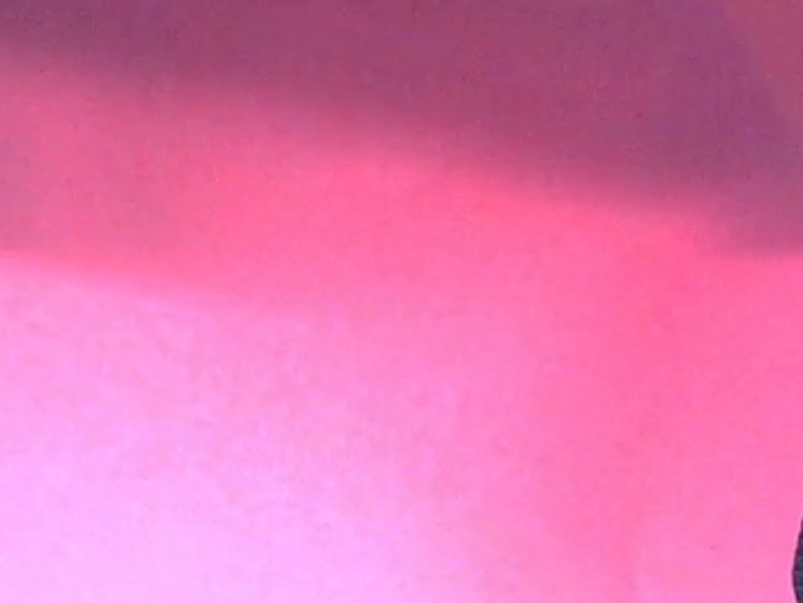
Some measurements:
Am I, at my fingertips, closer than 0.08 metres to the red sheet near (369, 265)?
=> yes
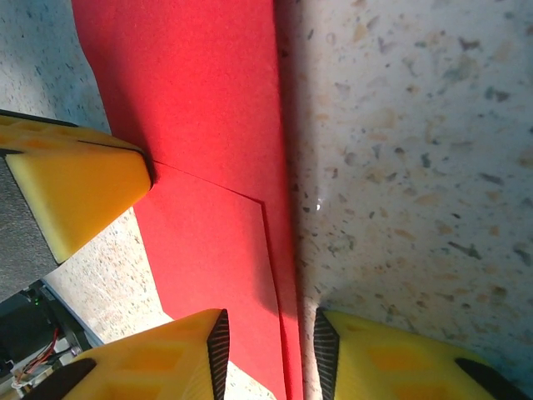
Am I, at my fingertips, closer than 0.13 metres to the red sheet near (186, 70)?
=> yes
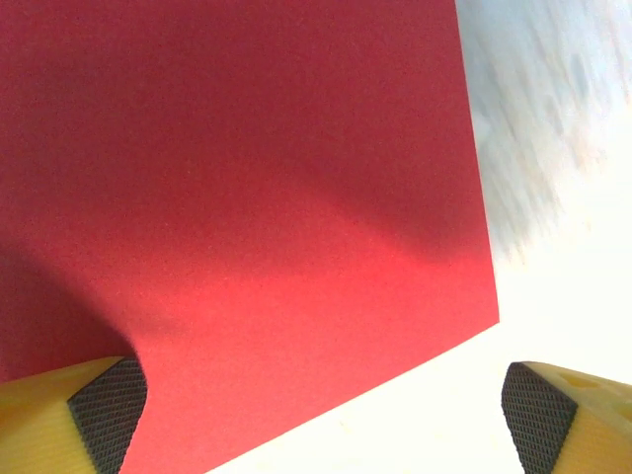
Am I, at my fingertips, closer than 0.035 metres to the red sheet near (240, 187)?
=> no
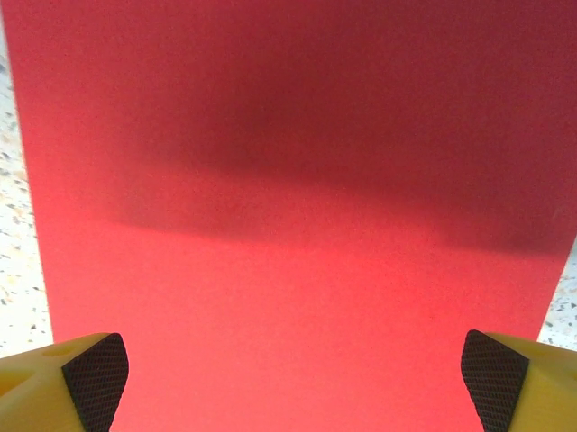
Am I, at my fingertips, closer than 0.03 metres to the red sheet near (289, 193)?
=> no
